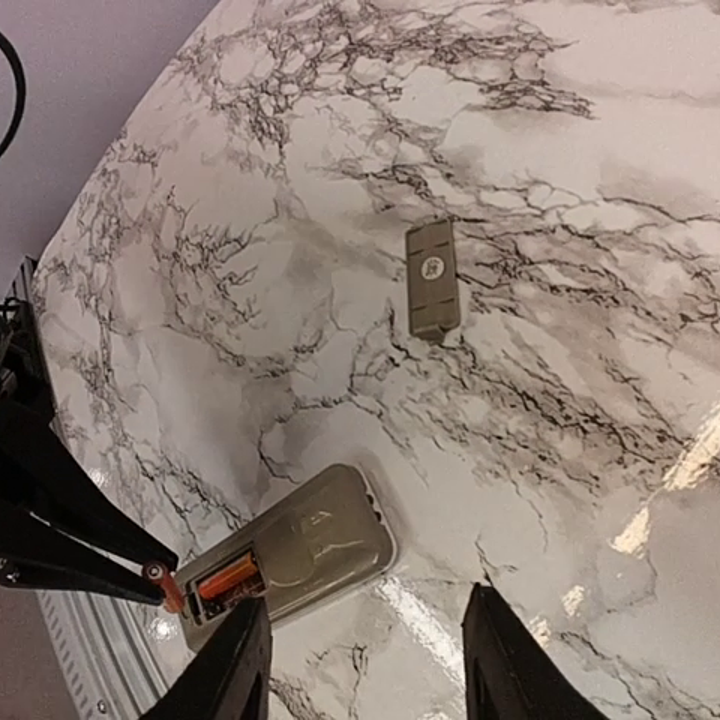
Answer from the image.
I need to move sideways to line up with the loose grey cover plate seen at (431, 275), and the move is 32 mm to the right.
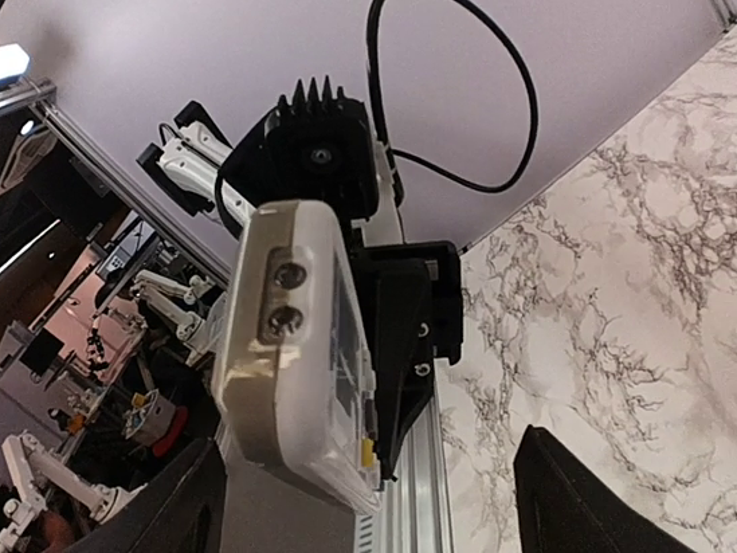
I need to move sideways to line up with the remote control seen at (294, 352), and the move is 12 mm to the left.
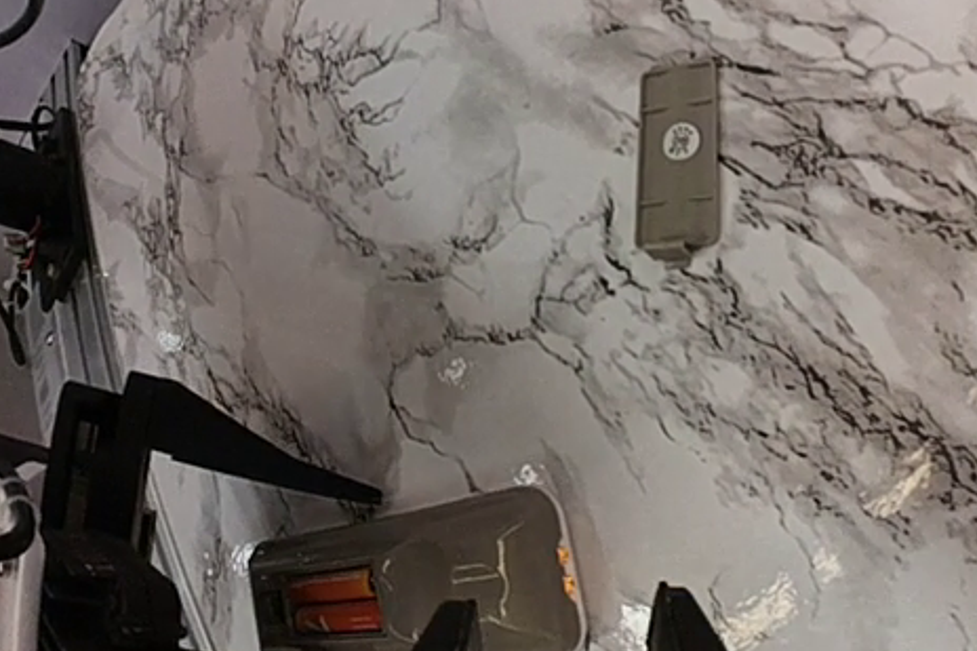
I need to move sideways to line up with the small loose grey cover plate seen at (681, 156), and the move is 35 mm to the right.
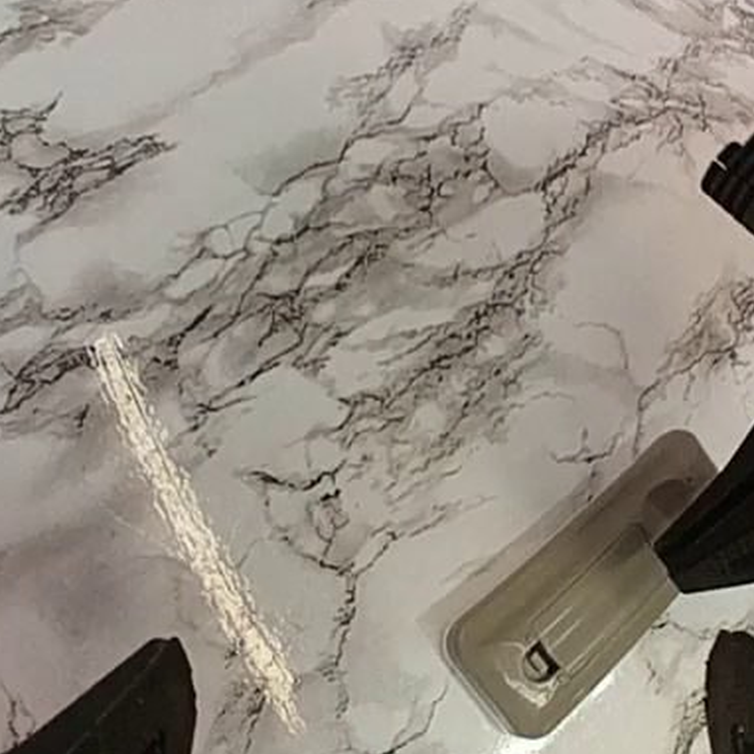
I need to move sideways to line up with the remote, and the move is 43 mm to the right.
